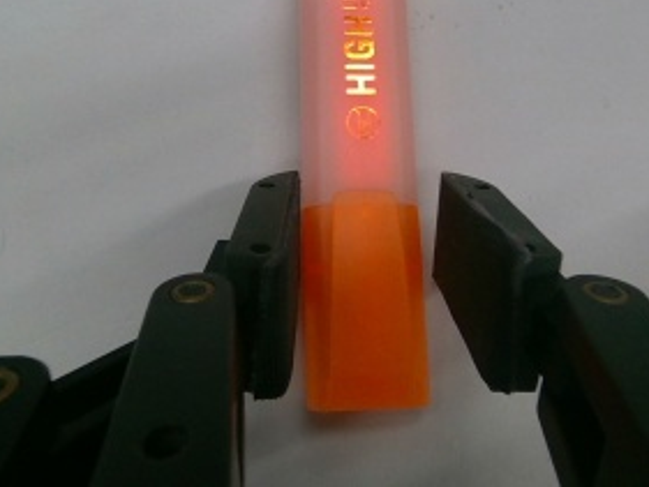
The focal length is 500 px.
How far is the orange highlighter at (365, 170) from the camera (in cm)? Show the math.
True size ≈ 2.2 cm
Edges: (304, 173), (413, 168)
Apparent size = √((413 - 304)² + (173 - 168)²) = 109 px
Distance from the camera = focal length · true size / apparent size = 500 · 2.2 / 109 = 10.1 cm
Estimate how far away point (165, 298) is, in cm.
6.6
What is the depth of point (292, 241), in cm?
8.1
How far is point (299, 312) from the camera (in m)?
0.092
